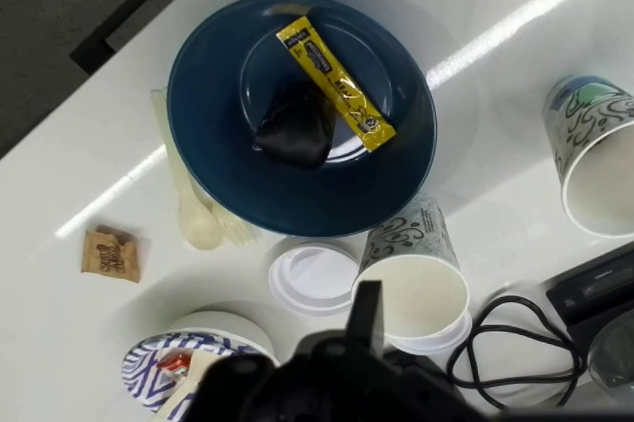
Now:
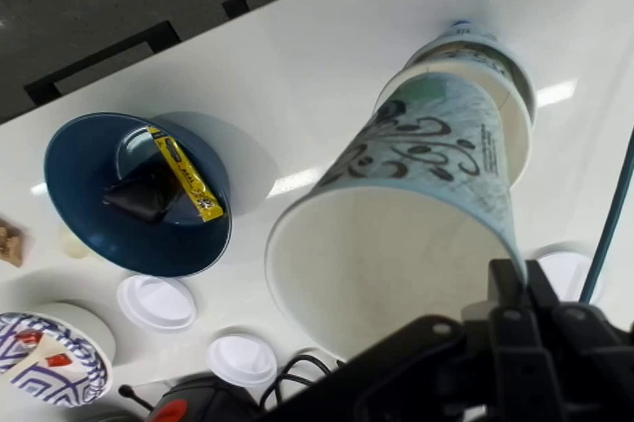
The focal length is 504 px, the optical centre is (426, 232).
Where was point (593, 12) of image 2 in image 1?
out of view
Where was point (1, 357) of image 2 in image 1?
[149, 393]
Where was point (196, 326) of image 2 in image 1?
hidden
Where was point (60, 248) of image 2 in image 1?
[185, 241]
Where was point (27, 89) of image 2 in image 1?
[75, 58]
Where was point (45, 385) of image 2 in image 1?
hidden
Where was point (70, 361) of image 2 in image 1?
hidden
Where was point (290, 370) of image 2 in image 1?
[486, 320]
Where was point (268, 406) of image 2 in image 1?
[458, 373]
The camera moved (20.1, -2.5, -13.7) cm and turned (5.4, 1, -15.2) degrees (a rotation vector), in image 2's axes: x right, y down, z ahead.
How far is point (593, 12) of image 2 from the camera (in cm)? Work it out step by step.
Match in image 1: out of view, so can't triangulate
Estimated depth ≈ 42.9 cm
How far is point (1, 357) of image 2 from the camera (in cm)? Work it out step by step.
Match in image 1: (149, 393)
Lens distortion: small
Corrected for the turn = (149, 393) rotated by (-5.4, -1, 15.2) degrees = (89, 365)
Shift in x = 89 − 1 = 88 px
Pixels from centre = 89 − 426 = -337 px
Depth = (focal length × move right − pixels from centre × move ahead) ÷ shift = (504 × 20.1 − (-337) × (-13.7)) ÷ 88 = (10130.4 − 4616.9) ÷ 88 = 5513.5 ÷ 88 = 62.7 cm
